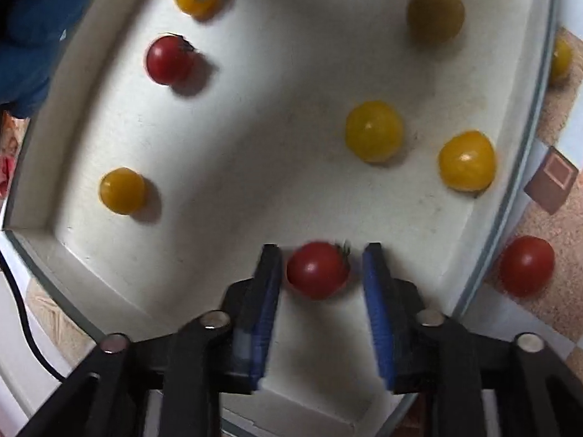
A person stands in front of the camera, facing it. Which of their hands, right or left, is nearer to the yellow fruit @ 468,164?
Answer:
left
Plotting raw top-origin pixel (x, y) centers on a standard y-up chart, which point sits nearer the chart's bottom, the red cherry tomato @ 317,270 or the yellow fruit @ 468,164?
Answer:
the yellow fruit
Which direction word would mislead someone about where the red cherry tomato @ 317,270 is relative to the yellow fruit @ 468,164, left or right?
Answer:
right
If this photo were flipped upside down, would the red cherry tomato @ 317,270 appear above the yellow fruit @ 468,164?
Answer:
yes
